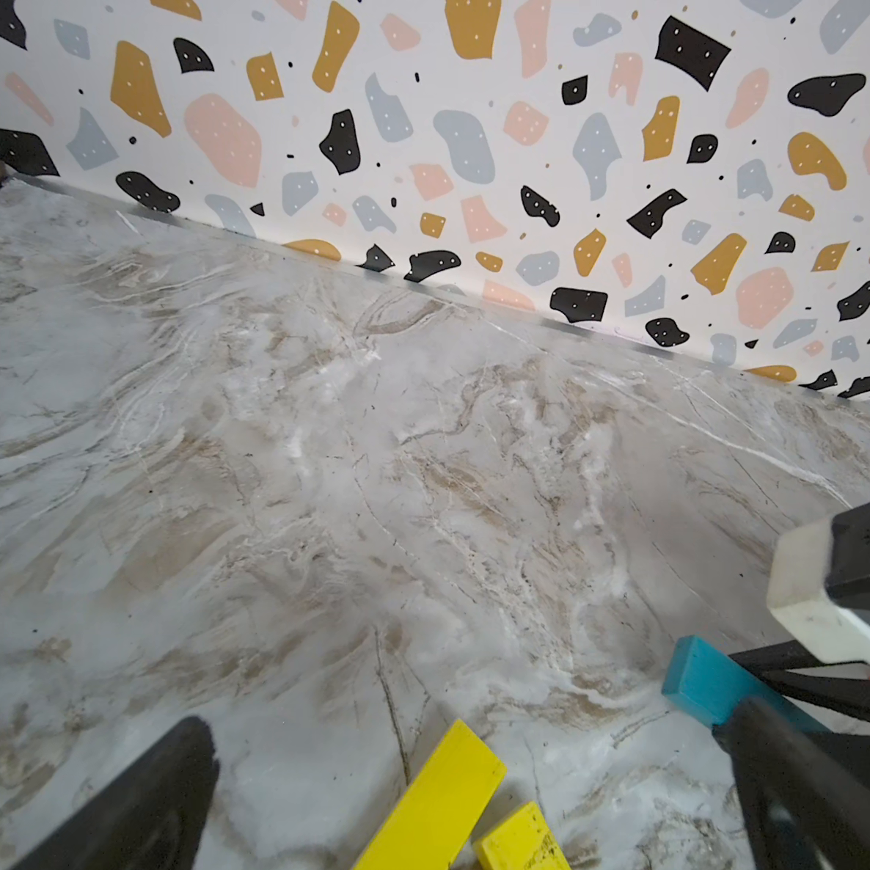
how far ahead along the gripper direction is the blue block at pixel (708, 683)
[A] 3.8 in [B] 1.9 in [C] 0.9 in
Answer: A
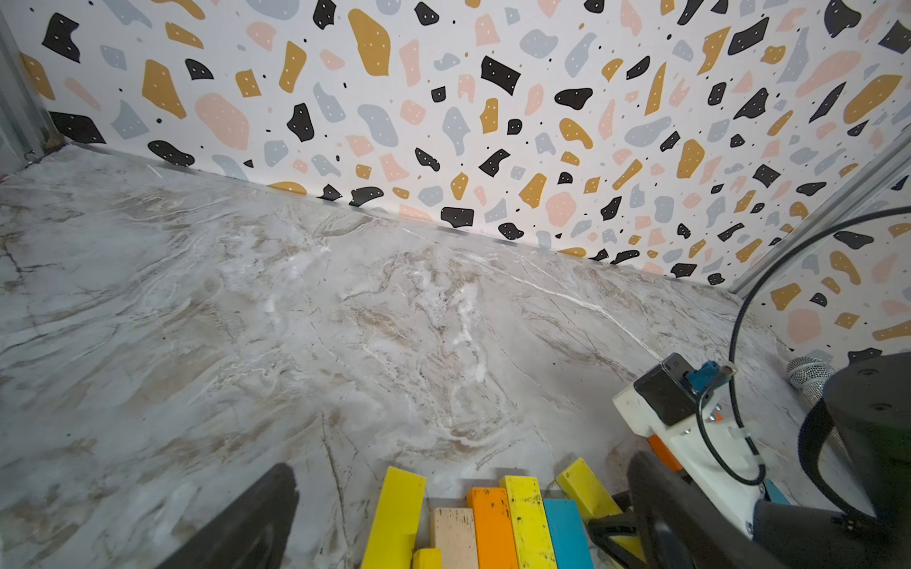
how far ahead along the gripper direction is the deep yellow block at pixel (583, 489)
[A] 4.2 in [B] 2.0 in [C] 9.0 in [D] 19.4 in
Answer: A
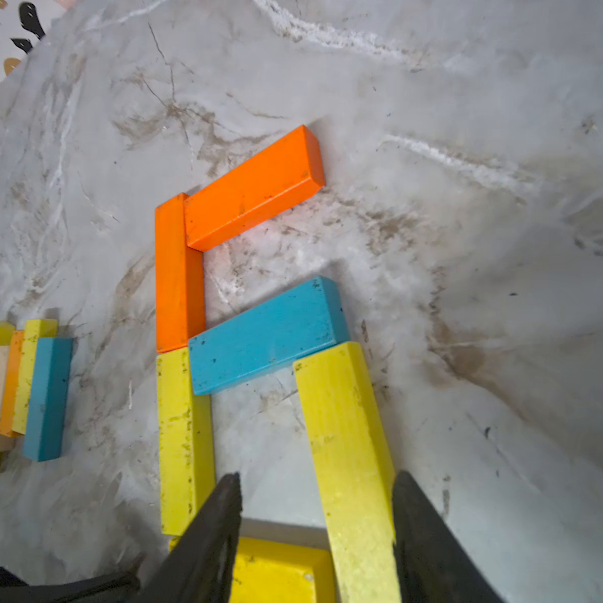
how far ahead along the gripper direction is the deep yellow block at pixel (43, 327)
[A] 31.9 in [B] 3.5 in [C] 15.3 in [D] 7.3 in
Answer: D
